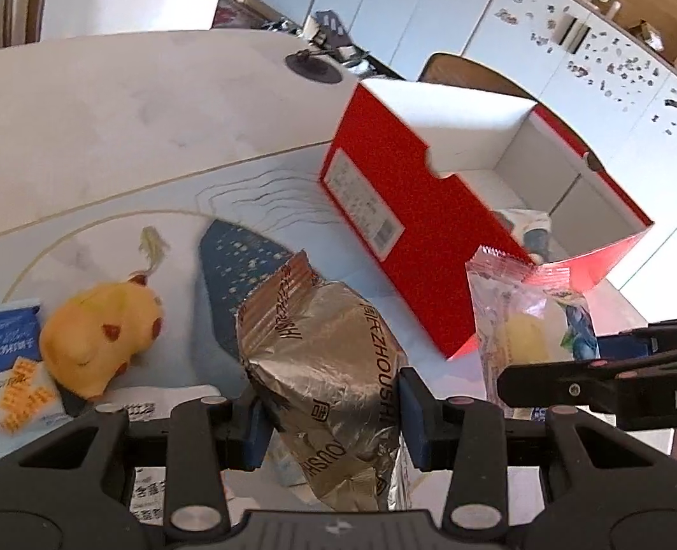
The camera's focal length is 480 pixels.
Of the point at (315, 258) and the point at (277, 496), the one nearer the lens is the point at (277, 496).
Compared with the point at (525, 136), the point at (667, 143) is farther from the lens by 0.956 m.
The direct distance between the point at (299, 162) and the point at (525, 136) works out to 0.282 m.
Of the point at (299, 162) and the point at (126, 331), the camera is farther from the point at (299, 162).
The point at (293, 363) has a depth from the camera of 0.119 m.
